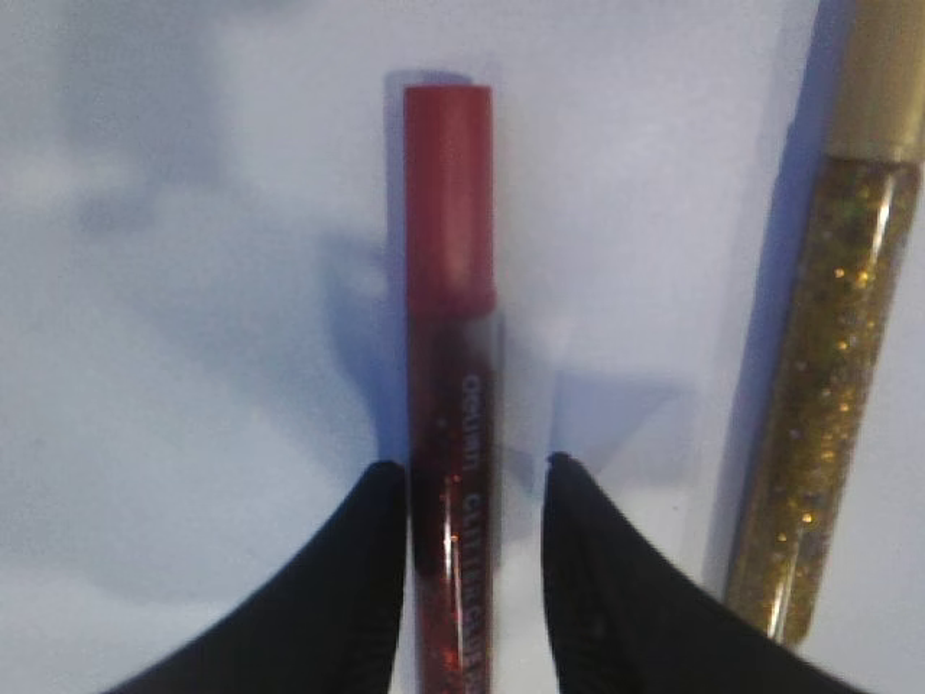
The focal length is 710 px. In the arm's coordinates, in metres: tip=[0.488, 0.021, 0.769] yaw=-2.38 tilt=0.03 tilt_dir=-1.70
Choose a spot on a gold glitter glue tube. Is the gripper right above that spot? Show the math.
Gold glitter glue tube: at (865, 195)
Spot straight below the gripper: (476, 511)
Offset right in the picture ~ 0.055 m
Offset up in the picture ~ 0.054 m
Picture right, in the arm's axes = (cos(yaw), sin(yaw)) = (cos(-2.38), sin(-2.38)) = (-0.724, -0.690)
Picture up, in the arm's axes = (-sin(yaw), cos(yaw)) = (0.690, -0.724)
Move = offset right * picture right + offset up * picture up = 0.055 * (-0.724, -0.690) + 0.054 * (0.690, -0.724) = (-0.003, -0.077) m
Target = tip + move = (0.488, 0.021) + (-0.003, -0.077) = (0.485, -0.056) m
Length of the move = sqrt((-0.003)**2 + (-0.077)**2) = 0.077 m
Lined up (within 0.02 m)? 0.077 >= 0.02, so no
